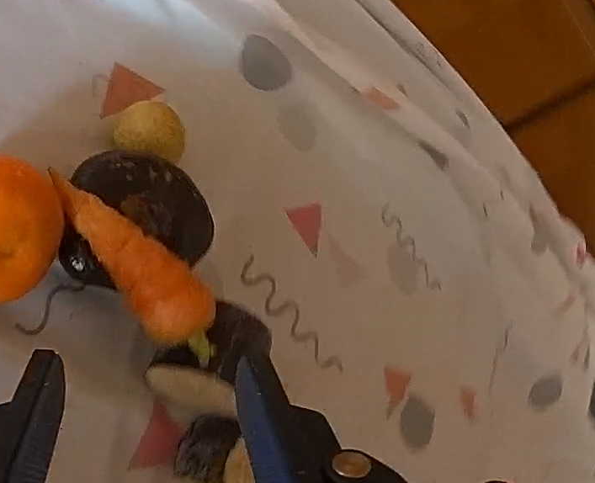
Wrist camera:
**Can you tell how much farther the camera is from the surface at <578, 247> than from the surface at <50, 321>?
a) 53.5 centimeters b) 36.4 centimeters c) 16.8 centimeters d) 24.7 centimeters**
b) 36.4 centimeters

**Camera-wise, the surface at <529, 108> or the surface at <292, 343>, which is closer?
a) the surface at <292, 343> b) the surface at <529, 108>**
a) the surface at <292, 343>

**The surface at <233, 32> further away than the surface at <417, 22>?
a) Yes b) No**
b) No

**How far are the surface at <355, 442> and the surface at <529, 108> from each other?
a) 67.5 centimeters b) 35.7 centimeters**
b) 35.7 centimeters

